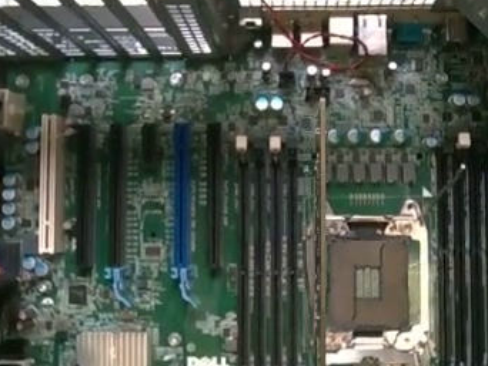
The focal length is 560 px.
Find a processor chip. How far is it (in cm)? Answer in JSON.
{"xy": [370, 268], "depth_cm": 35.5}
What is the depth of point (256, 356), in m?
0.350
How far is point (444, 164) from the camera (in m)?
0.357
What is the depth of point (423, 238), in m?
0.356
